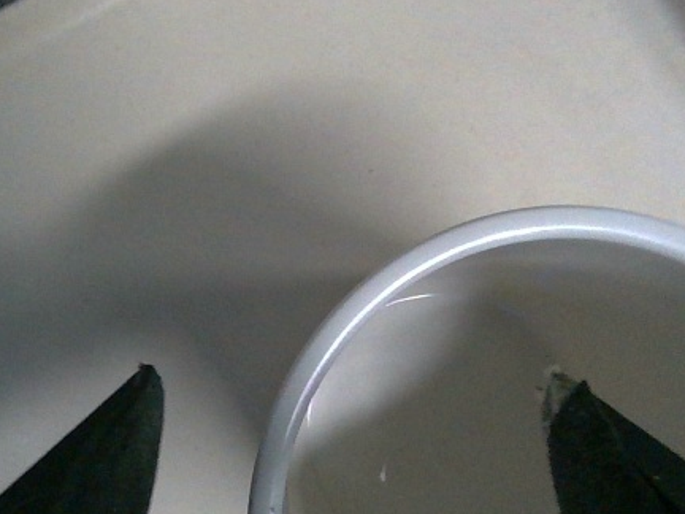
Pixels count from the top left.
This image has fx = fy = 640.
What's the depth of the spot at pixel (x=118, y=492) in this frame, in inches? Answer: 3.2 in
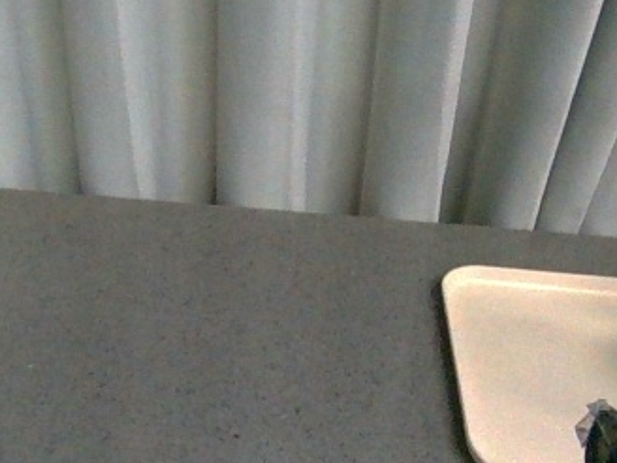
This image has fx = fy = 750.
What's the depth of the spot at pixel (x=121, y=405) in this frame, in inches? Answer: 17.3 in
